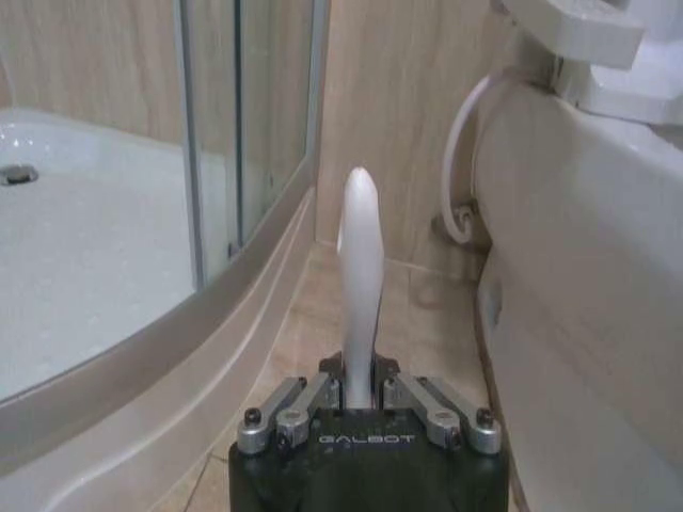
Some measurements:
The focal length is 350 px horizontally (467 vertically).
Operator: How far is the curved shower tray at (76, 268) from where the picture was taken? I need it in inches.
Robot: 23.9 inches.
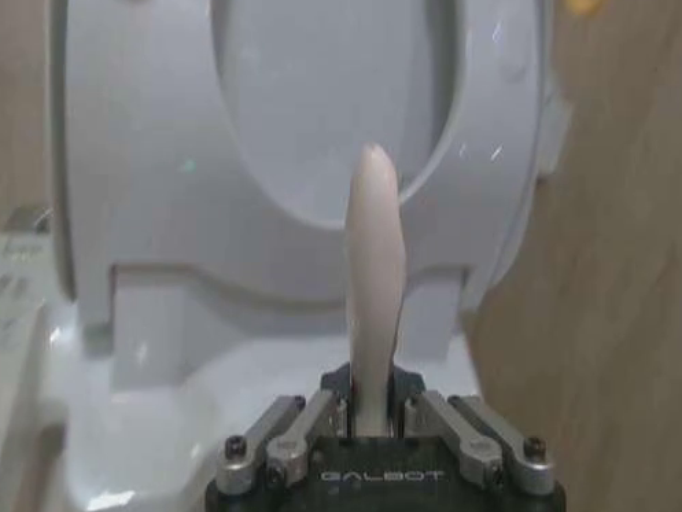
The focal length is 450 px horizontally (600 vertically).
Operator: How far is the pale brush handle at (373, 256) from where the picture was taken? I need it in inches.
Robot: 6.1 inches.
